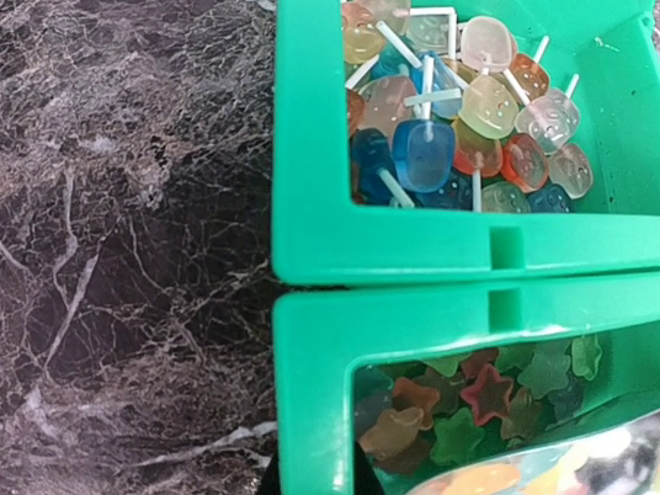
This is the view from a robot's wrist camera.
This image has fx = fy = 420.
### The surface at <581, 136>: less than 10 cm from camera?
no

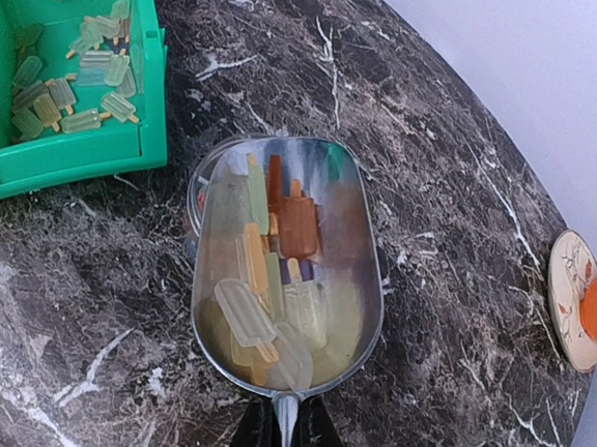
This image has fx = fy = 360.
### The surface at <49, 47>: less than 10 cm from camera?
no

